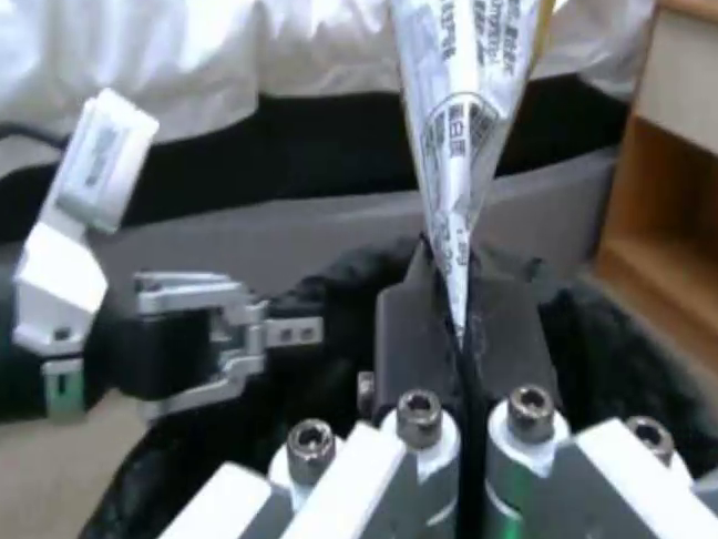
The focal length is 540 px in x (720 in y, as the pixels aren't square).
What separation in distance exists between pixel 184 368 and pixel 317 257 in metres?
0.627

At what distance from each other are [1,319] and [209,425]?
8.9cm

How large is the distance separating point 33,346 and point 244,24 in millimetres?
517

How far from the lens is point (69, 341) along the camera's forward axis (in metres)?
0.218

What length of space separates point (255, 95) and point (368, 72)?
172 millimetres

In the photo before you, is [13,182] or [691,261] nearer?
[13,182]

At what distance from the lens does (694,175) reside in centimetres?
113.1

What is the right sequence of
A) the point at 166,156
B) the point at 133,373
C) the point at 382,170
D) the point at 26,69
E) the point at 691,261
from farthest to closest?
the point at 691,261 > the point at 382,170 > the point at 166,156 > the point at 26,69 > the point at 133,373

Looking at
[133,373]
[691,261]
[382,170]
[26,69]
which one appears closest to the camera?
[133,373]

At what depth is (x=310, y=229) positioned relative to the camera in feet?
2.722

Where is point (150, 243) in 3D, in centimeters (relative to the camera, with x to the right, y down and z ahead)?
(-28.9, -2.7, 77.0)

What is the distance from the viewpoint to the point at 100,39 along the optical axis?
635 mm

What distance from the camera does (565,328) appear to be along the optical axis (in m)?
0.240

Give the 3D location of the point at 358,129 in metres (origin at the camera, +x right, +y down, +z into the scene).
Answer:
(0.000, -0.162, 0.837)

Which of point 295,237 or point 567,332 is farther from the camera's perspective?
point 295,237

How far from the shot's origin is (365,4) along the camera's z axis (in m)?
0.735

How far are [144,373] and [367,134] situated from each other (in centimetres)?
66.3

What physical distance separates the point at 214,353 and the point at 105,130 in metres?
0.084

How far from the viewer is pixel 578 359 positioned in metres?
0.237

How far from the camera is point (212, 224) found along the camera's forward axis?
791mm

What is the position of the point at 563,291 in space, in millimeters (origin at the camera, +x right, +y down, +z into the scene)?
(94, 8, 245)

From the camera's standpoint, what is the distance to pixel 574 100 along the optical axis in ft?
3.277
